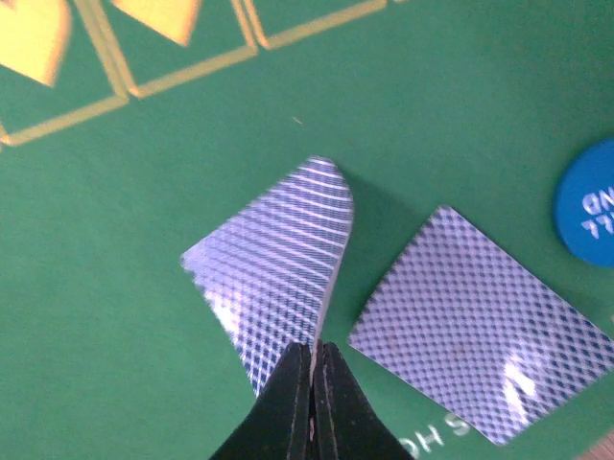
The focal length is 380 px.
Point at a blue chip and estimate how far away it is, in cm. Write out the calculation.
Position in the image: (585, 194)
Endpoints: (584, 152), (584, 259)
Size in the image = 259 - 152 = 107 px
Actual size: about 4.0 cm
Depth = focal length * actual size / size in the image = 380 * 4.0 / 107 = 14.2 cm
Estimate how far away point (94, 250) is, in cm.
13.0
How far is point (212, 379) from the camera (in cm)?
14.2
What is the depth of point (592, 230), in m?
0.138
